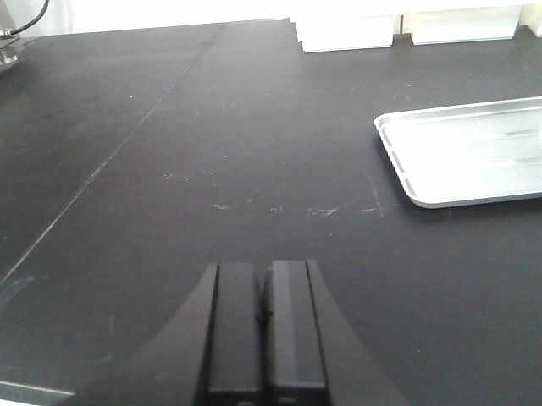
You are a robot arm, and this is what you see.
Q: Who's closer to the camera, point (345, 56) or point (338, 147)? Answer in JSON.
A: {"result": "point (338, 147)"}
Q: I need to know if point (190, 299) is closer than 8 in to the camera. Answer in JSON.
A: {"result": true}
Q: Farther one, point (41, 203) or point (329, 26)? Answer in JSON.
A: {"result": "point (329, 26)"}
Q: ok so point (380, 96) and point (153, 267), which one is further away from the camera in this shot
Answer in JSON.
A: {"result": "point (380, 96)"}
